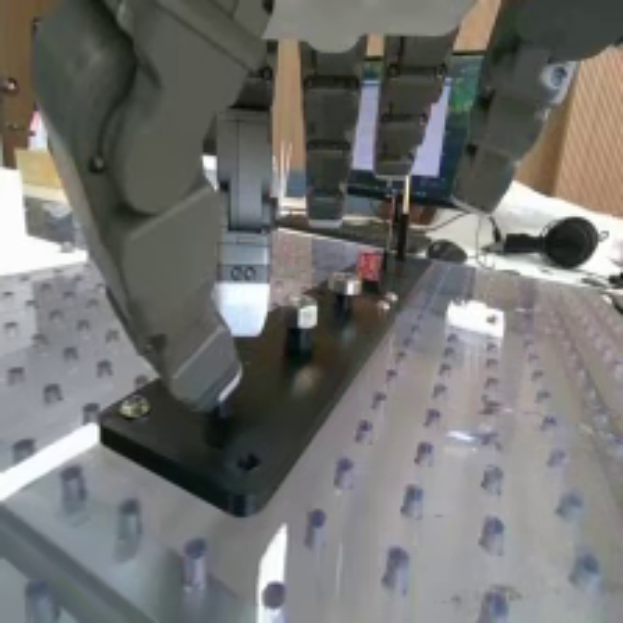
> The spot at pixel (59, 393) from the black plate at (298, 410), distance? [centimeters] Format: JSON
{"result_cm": 10.1}
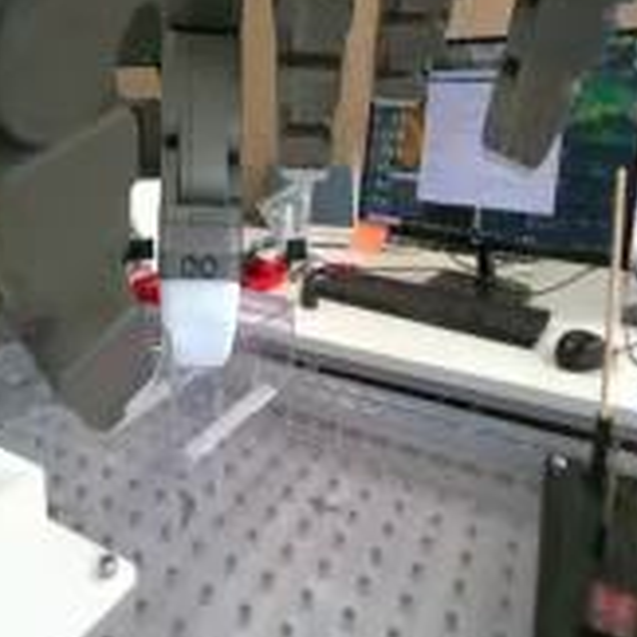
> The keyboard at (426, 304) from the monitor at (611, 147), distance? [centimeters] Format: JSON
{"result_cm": 38.8}
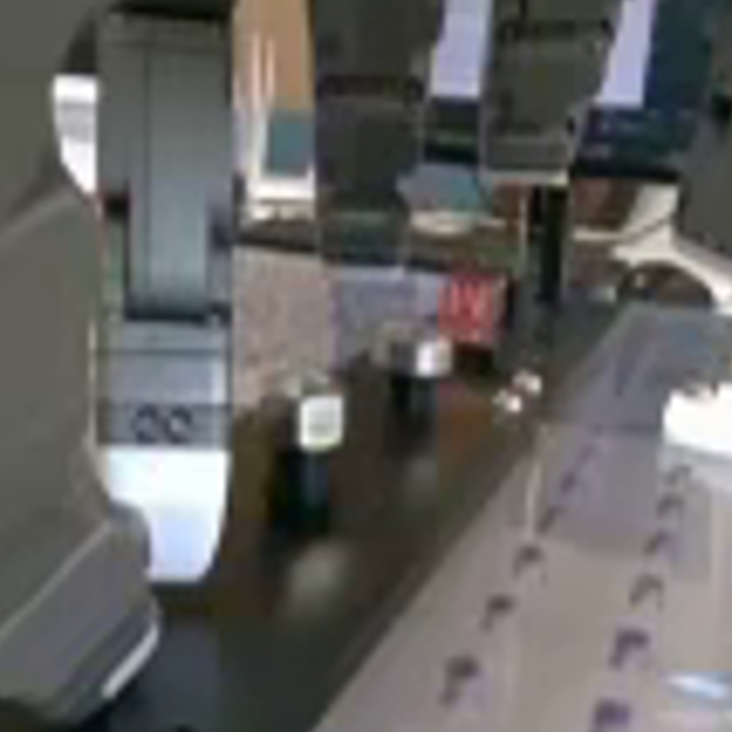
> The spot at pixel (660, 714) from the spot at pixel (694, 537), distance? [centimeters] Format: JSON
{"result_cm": 7.3}
